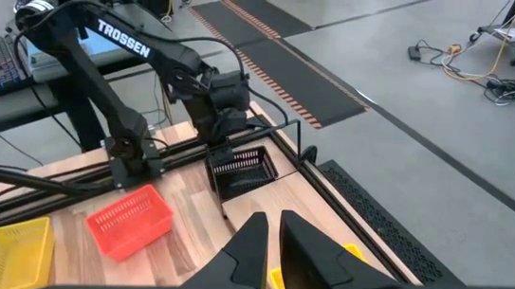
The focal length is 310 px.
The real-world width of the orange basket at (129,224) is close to 15.9 cm.
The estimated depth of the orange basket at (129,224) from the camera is 69.1 cm.
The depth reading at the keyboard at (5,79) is 100.1 cm.
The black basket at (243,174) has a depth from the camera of 76.9 cm.
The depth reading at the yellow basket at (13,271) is 61.9 cm.
